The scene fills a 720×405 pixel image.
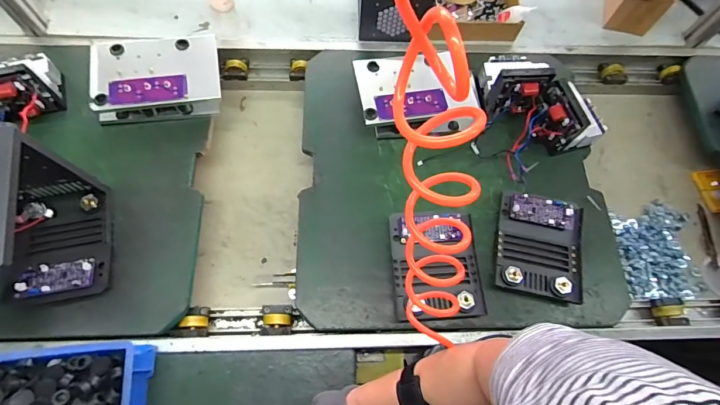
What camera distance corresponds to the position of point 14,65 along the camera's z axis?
0.698m

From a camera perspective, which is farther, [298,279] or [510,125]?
[510,125]

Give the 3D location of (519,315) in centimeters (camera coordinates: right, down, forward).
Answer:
(27.7, 19.7, 68.7)

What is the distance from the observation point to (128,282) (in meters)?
0.667

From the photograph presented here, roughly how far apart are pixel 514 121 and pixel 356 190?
363mm

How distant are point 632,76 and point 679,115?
0.142 m

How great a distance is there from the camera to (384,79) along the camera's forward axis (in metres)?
0.779

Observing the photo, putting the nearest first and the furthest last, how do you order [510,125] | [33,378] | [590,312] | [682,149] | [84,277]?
[33,378], [84,277], [590,312], [510,125], [682,149]

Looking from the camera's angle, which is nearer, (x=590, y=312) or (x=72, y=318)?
(x=72, y=318)

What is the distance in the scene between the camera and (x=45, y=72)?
0.755 metres

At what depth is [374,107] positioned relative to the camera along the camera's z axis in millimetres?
755

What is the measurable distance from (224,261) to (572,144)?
72.9 centimetres

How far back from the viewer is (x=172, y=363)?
0.628 m

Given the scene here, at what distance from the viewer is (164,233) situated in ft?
2.273

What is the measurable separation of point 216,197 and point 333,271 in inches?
12.40

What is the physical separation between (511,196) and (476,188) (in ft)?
1.382

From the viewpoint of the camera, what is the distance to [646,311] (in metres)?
0.771

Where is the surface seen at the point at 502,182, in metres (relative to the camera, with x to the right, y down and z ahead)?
(0.283, -0.039, 0.784)

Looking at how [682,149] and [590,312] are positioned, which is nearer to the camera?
[590,312]

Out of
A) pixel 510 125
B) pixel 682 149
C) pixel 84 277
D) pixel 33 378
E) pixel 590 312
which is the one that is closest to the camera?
pixel 33 378

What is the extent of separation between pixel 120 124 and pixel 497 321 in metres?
0.798

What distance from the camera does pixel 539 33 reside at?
38.42 inches

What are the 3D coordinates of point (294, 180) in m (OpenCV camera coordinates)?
(-0.144, -0.048, 0.861)
